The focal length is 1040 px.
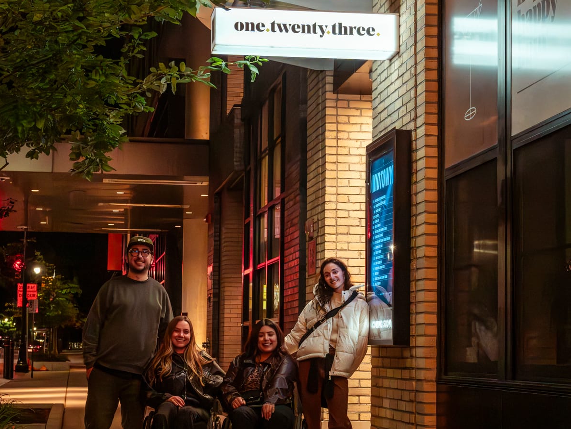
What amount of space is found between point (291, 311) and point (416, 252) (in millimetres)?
5038

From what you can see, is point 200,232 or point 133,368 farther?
point 200,232

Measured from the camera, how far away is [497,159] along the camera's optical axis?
6986mm

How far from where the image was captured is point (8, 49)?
9.65 m

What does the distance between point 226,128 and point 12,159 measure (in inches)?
186

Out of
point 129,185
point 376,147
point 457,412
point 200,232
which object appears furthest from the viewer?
point 200,232

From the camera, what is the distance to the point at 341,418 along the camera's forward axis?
28.6 feet

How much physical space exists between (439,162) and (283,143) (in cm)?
643

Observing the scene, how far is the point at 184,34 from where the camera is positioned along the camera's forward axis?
1072 inches

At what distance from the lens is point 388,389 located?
879cm

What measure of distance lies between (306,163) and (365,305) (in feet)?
12.2

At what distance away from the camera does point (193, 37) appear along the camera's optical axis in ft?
87.0

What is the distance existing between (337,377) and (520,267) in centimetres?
261

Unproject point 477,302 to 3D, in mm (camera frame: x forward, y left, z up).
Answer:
(7322, -1349, -617)

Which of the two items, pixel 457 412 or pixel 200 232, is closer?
pixel 457 412

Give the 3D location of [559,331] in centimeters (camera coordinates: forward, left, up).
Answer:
(603, -158, -67)

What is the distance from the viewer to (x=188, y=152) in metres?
23.2

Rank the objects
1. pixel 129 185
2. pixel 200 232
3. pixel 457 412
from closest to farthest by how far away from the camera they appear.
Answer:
pixel 457 412, pixel 129 185, pixel 200 232

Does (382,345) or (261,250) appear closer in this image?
(382,345)

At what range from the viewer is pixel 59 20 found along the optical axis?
9426mm

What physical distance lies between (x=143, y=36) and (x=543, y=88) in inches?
198

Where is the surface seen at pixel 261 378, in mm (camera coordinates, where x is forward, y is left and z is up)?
(8641, 198, -1366)

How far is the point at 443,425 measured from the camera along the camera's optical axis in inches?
306
